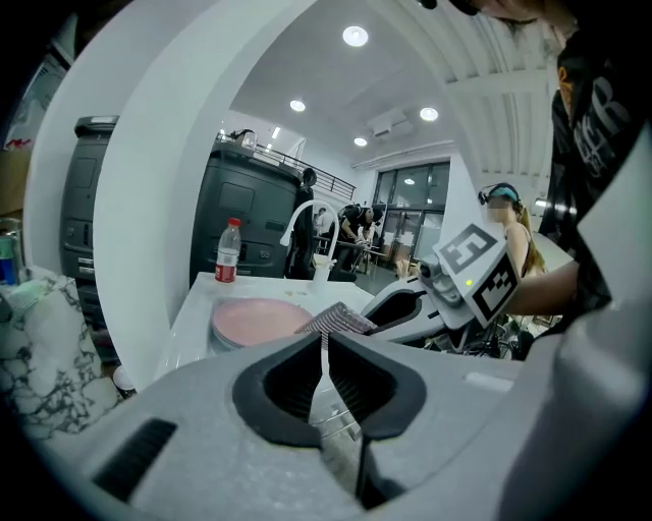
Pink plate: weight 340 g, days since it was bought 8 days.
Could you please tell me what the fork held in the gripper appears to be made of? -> Shiny metal
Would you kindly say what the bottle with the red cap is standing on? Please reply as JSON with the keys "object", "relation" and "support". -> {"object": "bottle with the red cap", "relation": "on", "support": "white table"}
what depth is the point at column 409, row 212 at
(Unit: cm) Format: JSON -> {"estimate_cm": 480.7}
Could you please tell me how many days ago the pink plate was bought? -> The pink plate was bought 8 days ago.
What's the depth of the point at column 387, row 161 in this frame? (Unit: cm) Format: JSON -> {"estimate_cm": 503.3}
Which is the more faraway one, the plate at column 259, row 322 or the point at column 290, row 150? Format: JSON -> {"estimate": "point at column 290, row 150"}
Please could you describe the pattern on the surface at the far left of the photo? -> Dark, marble-like veins on white
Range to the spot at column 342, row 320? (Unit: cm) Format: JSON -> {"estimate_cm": 16.0}
